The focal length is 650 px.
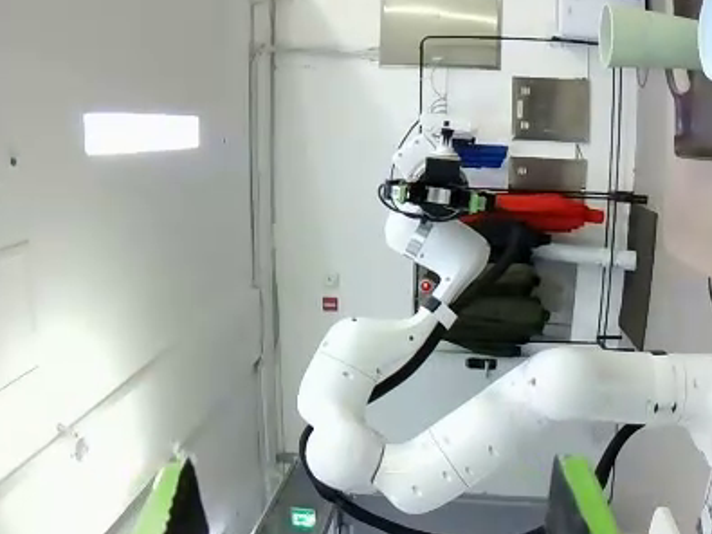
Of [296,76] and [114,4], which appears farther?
[296,76]

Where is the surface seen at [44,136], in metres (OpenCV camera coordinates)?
(-1.046, -0.446, 2.001)

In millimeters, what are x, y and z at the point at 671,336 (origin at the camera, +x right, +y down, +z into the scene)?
(1666, 356, 3168)

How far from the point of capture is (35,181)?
1.967 meters

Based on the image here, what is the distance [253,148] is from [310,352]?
1.466m

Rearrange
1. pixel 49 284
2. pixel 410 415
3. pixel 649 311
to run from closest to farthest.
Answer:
pixel 49 284
pixel 649 311
pixel 410 415

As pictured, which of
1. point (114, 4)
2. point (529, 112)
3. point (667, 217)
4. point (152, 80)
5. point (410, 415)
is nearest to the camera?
point (667, 217)

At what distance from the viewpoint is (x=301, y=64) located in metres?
4.176

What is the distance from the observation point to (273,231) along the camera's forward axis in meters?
4.396

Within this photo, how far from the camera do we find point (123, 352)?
256.1 centimetres

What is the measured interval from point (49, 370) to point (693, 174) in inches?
79.18

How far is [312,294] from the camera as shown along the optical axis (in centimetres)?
444.8

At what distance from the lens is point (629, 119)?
3886 millimetres

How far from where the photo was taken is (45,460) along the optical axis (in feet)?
6.600

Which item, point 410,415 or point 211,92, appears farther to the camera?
point 410,415

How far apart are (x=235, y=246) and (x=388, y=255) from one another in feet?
3.462

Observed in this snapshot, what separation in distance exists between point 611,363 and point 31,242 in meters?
1.811

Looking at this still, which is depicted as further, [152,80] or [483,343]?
[483,343]

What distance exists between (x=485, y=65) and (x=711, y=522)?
3467 millimetres

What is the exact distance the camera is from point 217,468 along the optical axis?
139.14 inches

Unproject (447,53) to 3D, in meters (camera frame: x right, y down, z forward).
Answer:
(0.582, -1.368, 4.007)

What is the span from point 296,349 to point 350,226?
37.46 inches

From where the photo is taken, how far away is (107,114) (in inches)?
94.14
